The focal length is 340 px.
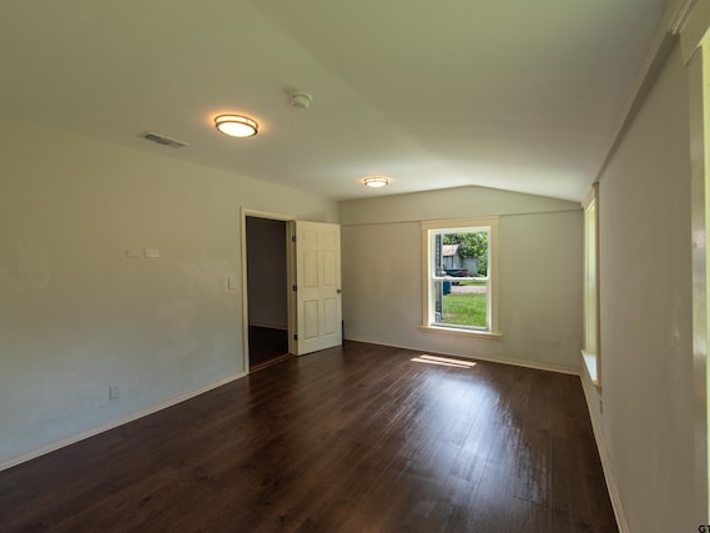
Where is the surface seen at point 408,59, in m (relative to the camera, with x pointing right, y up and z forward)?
(0.24, 0.96, 1.57)

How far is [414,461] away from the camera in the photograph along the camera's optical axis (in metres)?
2.41

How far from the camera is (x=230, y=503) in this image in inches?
77.7

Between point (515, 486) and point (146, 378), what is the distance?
3.14 meters

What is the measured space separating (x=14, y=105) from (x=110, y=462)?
2538 mm

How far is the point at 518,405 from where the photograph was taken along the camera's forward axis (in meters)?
3.32

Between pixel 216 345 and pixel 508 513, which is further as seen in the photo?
pixel 216 345

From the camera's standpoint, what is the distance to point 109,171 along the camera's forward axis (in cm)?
283

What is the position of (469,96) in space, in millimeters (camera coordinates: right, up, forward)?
(625, 930, 1876)

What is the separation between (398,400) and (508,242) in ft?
8.47

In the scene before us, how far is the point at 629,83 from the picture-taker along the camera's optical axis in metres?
1.47

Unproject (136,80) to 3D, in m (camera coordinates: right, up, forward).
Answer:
(-1.26, 1.07, 1.89)

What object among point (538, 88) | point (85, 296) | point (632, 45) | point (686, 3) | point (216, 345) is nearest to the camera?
point (686, 3)

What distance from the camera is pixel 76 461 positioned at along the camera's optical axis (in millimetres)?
2365

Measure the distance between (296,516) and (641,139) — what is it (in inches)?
99.0

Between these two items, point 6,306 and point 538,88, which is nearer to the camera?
point 538,88

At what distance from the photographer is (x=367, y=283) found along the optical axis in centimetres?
573

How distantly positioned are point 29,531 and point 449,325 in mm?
4682

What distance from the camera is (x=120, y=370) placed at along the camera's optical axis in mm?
2914

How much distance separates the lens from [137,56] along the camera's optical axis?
1670 mm

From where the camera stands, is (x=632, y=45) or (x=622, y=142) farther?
(x=622, y=142)

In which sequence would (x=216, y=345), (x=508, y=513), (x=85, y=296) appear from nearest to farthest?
(x=508, y=513)
(x=85, y=296)
(x=216, y=345)

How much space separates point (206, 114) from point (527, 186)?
3444 mm
